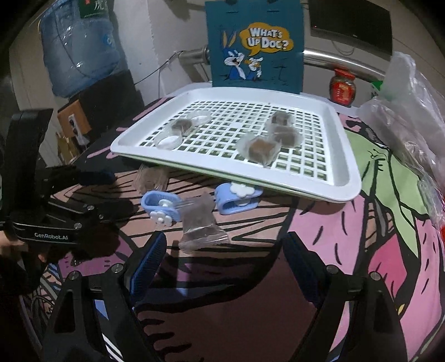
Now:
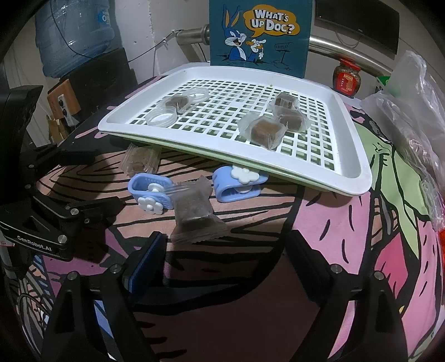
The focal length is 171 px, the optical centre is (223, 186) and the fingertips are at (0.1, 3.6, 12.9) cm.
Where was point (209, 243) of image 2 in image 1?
[211, 250]
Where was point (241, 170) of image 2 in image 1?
[239, 186]
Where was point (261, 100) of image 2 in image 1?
[259, 119]
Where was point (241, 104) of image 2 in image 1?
[240, 124]
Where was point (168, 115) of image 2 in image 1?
[174, 138]
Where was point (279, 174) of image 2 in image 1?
[273, 188]
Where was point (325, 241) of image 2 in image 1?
[318, 246]
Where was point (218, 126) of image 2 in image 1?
[220, 147]
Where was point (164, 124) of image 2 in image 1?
[171, 146]
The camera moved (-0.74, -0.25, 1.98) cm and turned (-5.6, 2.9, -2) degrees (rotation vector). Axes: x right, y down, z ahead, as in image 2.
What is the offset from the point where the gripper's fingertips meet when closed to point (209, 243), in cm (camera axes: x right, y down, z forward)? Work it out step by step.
Same point in image 1: (211, 250)
Lens distortion: small
Corrected for the turn = (211, 250) rotated by (5.6, -2.9, 2) degrees = (201, 231)
Disparity in y = 231 - 243 = -12 px
Pixels from centre = 231 - 186 = 45 px
Depth = (focal length · move down - pixels from centre · move ahead) / disparity = (171 · (-0.25) - 45 · 1.98) / (-12) = (-42.75 - 89.1) / (-12) = -131.85 / (-12) = 11.0 cm
Right of the camera ≈ -1.0 cm
Down from the camera ≈ 3.8 cm
Offset = (right, down, depth) - fingertips = (-1.0, 3.8, 11.0) - (0.1, 3.6, 12.9) = (-1.1, 0.2, -1.9) cm
Between the fingers? yes
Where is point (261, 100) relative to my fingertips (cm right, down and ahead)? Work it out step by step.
Same point in image 1: (259, 119)
Lens distortion: too large to triangulate
Depth ≈ 23.5 cm
Right of the camera ≈ 5.8 cm
Down from the camera ≈ -13.3 cm
Offset = (right, down, depth) - fingertips = (5.8, -13.3, 23.5) - (0.1, 3.6, 12.9) = (5.7, -16.9, 10.6) cm
Between the fingers? no
